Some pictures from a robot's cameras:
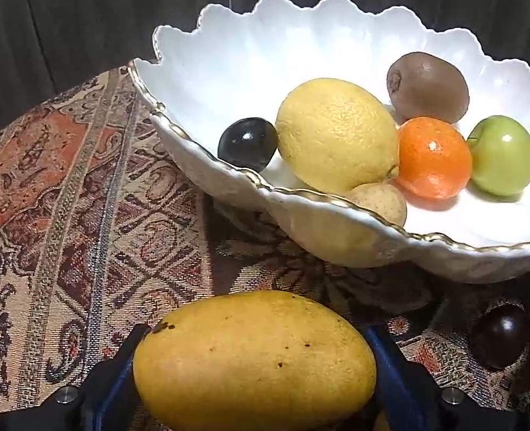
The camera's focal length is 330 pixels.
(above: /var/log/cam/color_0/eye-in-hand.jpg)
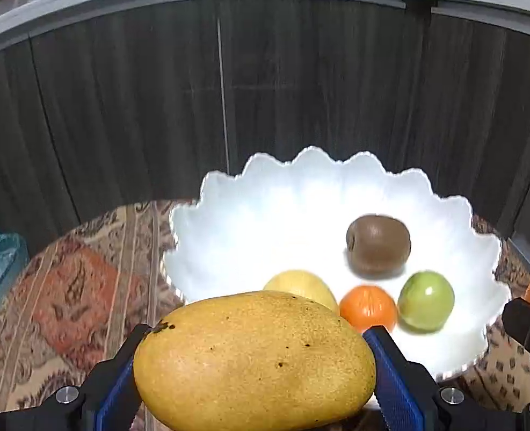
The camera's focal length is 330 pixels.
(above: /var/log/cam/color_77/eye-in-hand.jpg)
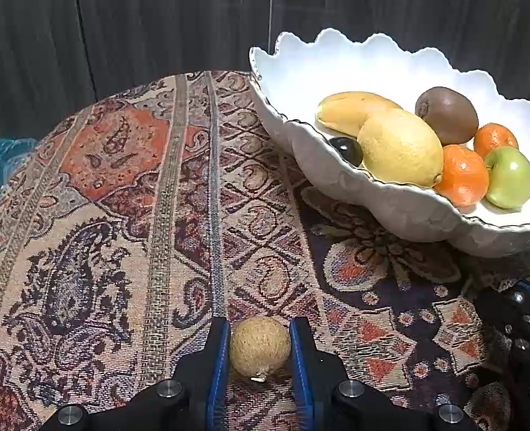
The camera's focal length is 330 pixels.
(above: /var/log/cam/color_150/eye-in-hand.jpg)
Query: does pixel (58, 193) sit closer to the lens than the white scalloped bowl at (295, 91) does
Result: Yes
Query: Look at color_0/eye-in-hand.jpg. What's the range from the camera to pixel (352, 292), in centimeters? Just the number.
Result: 13.5
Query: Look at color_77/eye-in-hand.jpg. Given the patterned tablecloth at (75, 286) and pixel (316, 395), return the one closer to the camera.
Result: pixel (316, 395)
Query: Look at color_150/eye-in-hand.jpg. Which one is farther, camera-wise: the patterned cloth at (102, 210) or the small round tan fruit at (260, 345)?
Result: patterned cloth
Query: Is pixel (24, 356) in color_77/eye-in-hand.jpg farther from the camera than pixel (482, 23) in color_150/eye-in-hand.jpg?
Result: No
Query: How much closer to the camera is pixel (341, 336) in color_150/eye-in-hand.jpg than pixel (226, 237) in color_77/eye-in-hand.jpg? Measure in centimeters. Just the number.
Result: 16.4
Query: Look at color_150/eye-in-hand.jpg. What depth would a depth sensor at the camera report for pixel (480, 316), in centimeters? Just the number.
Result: 15.4
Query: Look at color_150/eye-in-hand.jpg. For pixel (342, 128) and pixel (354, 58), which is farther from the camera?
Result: pixel (354, 58)
